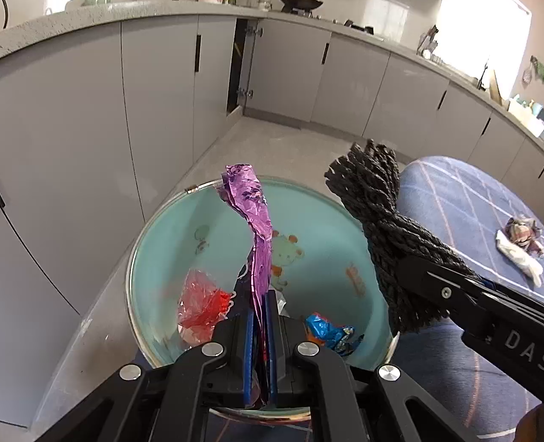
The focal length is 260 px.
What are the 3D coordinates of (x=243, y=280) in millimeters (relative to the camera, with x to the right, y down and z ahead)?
(-13, 27, 118)

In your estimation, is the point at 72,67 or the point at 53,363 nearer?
the point at 72,67

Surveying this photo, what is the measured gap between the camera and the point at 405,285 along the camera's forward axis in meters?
0.129

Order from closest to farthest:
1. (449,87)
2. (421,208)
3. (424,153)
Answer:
(421,208) → (449,87) → (424,153)

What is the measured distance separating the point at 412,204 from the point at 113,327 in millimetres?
774

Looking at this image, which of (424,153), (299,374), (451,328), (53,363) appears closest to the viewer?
(299,374)

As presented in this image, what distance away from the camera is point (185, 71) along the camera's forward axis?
75.7 centimetres

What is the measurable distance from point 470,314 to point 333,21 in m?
1.851

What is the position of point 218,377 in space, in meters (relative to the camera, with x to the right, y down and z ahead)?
(-0.016, 0.047, 0.068)

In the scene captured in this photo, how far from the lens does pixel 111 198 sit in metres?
0.611

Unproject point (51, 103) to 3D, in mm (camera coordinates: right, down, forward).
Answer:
(-390, -221, 310)

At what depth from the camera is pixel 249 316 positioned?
0.319 ft

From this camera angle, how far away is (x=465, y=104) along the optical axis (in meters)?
1.283

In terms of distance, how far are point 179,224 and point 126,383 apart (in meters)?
0.194

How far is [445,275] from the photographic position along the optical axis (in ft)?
0.354

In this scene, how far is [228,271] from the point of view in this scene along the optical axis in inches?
13.28

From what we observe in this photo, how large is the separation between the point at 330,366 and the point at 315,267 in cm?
24.6

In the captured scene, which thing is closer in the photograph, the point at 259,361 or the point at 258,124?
the point at 259,361

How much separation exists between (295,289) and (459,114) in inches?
70.99

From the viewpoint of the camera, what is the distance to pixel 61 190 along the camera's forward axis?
16.24 inches

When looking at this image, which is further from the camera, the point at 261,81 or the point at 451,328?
the point at 261,81

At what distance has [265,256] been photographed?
0.443 ft

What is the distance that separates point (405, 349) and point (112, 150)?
2.267ft
